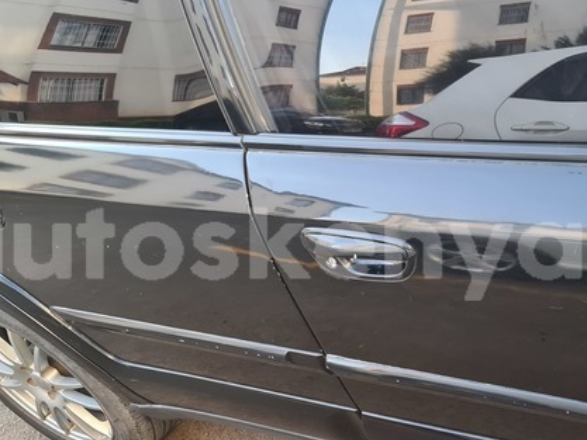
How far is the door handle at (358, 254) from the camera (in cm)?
113.6
